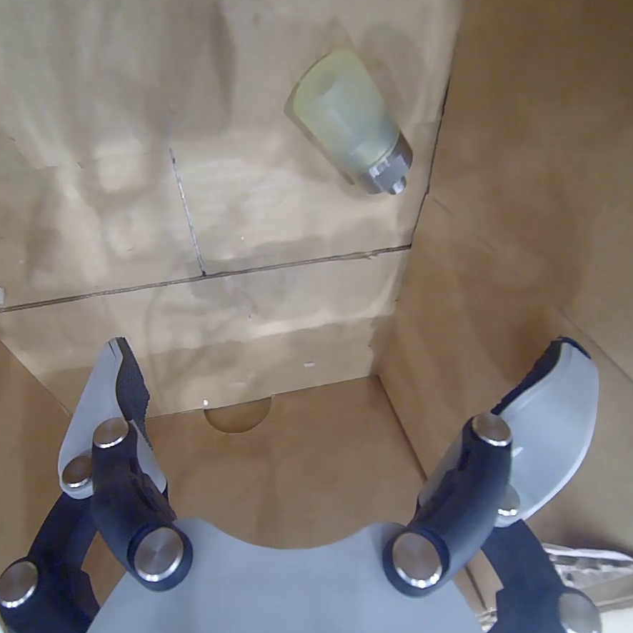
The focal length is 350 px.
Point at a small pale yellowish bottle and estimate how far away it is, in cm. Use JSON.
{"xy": [349, 128], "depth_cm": 13.3}
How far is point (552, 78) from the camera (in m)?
0.10
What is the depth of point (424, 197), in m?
0.17
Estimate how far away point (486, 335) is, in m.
0.14
